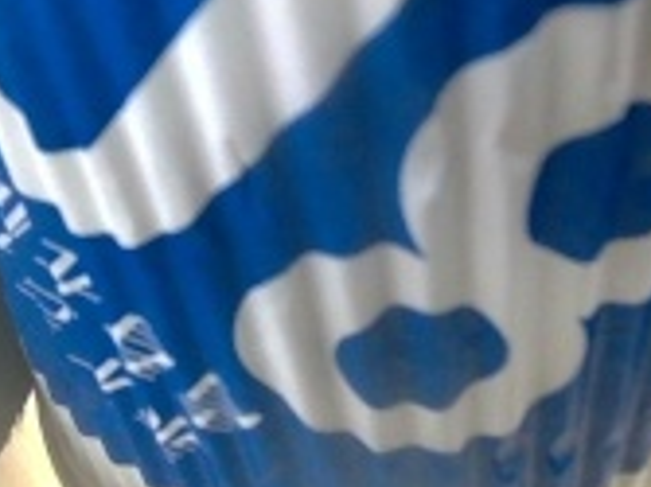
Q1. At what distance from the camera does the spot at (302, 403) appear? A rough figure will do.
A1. 6 cm

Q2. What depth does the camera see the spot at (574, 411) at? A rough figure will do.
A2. 7 cm

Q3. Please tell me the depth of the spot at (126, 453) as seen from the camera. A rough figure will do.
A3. 7 cm

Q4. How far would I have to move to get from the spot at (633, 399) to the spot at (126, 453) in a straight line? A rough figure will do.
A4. 4 cm

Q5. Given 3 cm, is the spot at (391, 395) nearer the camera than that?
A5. no

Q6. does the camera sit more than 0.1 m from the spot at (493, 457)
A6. no

